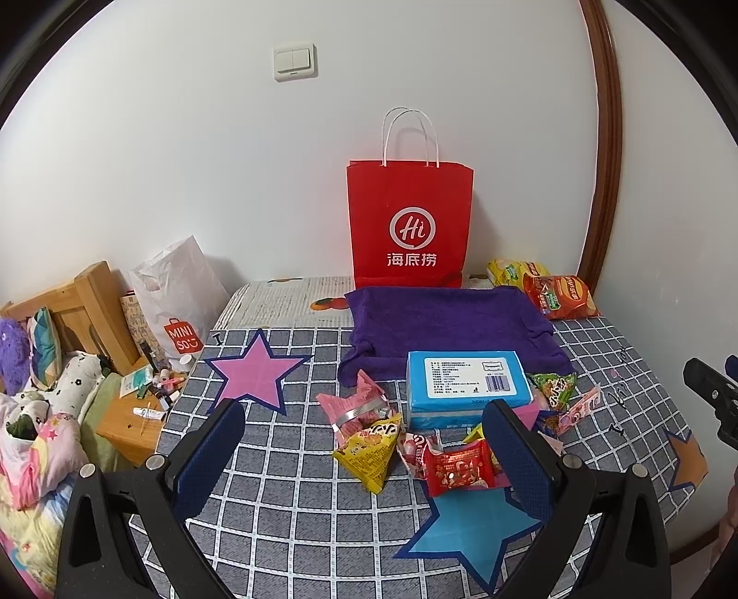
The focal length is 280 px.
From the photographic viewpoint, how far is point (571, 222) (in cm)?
60.5

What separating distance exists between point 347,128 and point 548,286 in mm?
534

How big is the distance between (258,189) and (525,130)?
63.8cm

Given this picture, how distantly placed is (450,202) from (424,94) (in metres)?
0.261

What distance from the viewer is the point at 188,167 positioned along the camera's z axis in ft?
1.634

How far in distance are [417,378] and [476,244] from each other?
45.8 centimetres

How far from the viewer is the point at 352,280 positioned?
665 millimetres

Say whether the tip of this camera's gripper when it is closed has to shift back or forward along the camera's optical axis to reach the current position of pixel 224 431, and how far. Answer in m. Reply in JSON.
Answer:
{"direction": "back", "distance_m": 0.042}

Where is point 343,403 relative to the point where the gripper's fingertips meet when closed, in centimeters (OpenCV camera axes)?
(-2.4, 6.2, 18.9)

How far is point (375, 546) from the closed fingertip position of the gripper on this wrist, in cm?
20.7

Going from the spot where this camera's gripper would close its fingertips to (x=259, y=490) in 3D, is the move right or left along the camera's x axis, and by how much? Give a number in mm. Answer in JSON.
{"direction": "left", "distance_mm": 119}

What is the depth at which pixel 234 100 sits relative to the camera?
423mm

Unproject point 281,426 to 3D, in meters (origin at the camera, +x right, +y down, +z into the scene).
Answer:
(-0.108, 0.138, 0.342)

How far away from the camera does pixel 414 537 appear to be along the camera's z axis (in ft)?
0.726

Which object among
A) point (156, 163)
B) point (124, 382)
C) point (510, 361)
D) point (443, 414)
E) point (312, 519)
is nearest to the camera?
point (312, 519)

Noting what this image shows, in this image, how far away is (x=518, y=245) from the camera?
0.649 metres

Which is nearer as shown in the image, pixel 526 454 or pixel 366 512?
pixel 526 454

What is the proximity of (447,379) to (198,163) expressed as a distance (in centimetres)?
66.9

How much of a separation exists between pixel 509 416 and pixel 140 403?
80.7cm

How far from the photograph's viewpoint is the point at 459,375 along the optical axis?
1.090 feet

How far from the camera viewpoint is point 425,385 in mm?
326

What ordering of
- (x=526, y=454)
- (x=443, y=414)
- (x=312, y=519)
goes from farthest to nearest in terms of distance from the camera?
(x=443, y=414) > (x=312, y=519) > (x=526, y=454)

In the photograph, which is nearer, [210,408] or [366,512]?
[366,512]

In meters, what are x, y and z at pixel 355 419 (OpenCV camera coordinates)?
(-0.009, 0.113, 0.311)

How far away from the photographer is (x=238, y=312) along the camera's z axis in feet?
1.859

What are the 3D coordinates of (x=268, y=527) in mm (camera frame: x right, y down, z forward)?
(-101, 218, 228)

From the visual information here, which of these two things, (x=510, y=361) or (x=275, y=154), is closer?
(x=510, y=361)
